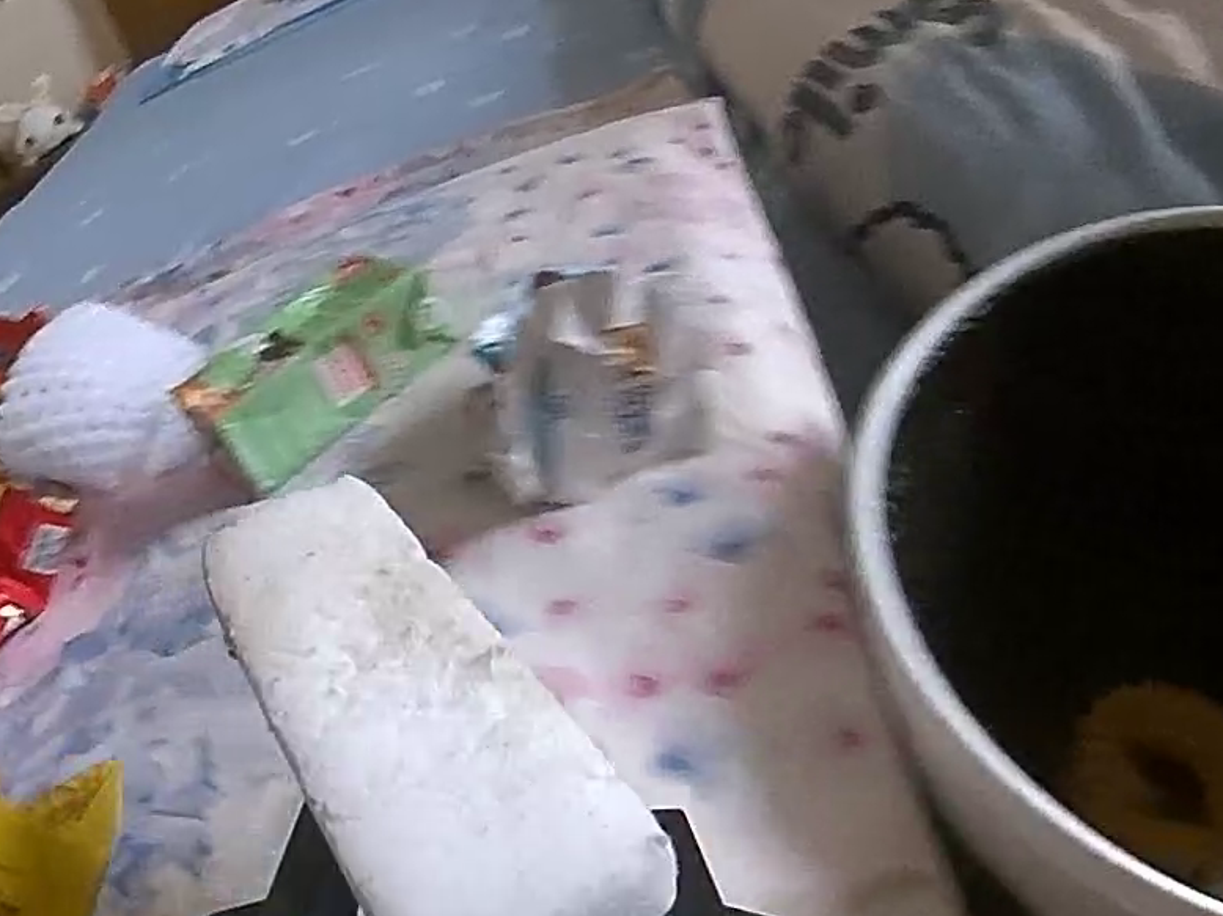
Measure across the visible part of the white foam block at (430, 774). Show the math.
Real span ≈ 2.6 cm
Edges: (330, 840), (552, 697)
Span in the image = √((552 − 330)² + (840 − 697)²) = 264 px
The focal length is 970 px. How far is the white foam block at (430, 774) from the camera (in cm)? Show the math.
Depth = focal length × real span ÷ span in the image = 970 × 2.6 ÷ 264 = 9.6 cm
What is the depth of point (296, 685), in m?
0.102
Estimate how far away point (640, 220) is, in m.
0.314
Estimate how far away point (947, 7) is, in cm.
34.5
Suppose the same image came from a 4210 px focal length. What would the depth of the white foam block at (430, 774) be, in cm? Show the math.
Depth = focal length × real span ÷ span in the image = 4210 × 2.6 ÷ 264 = 41.5 cm
